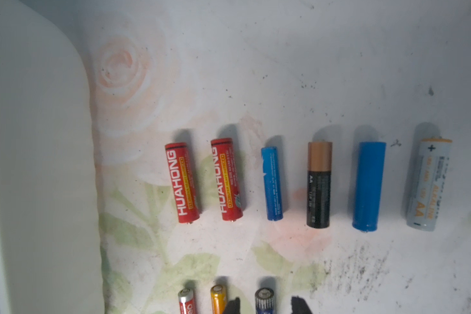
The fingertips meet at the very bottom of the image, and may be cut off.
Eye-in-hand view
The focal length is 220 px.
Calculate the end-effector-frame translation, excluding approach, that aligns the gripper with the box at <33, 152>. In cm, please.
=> left: 11.1 cm, then up: 5.3 cm
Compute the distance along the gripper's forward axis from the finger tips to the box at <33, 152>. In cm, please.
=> 3.7 cm
